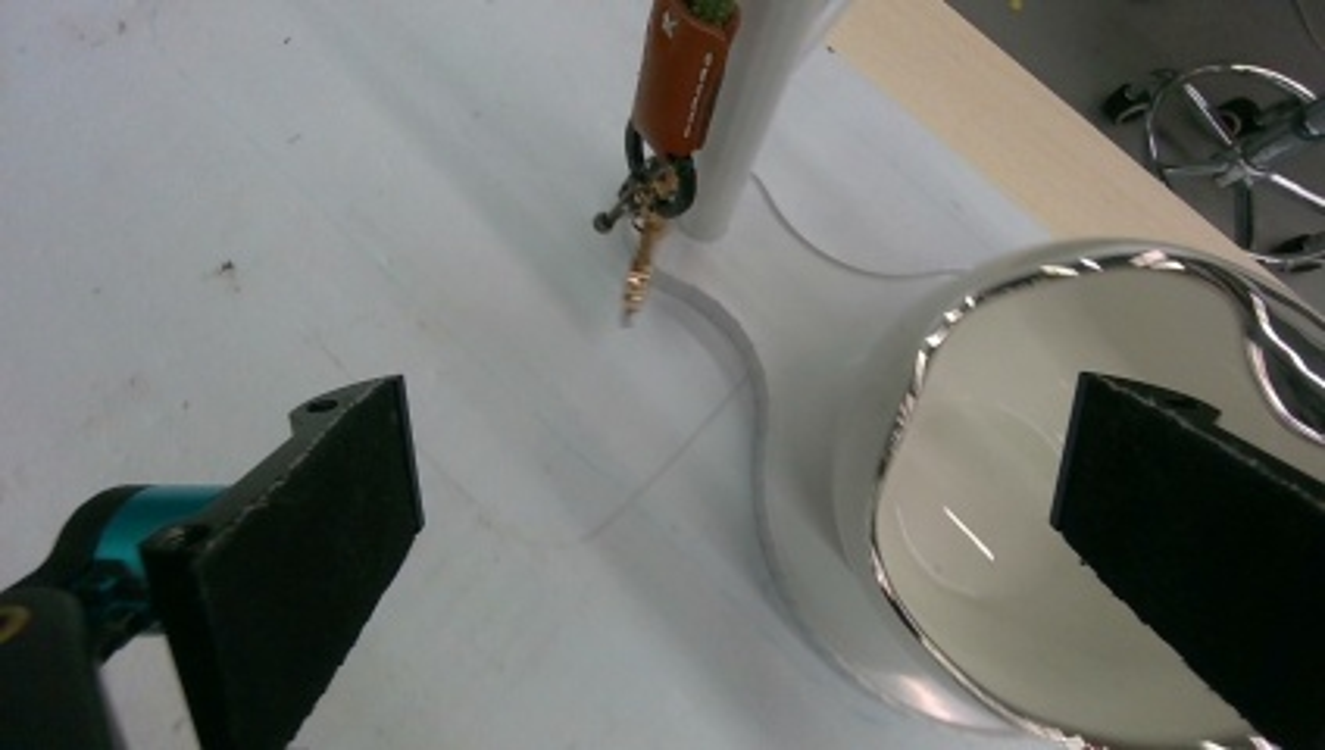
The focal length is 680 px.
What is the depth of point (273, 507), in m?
0.064
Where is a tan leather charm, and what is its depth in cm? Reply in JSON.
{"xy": [689, 45], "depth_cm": 13.7}
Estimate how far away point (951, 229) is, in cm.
28.1
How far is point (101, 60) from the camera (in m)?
0.263
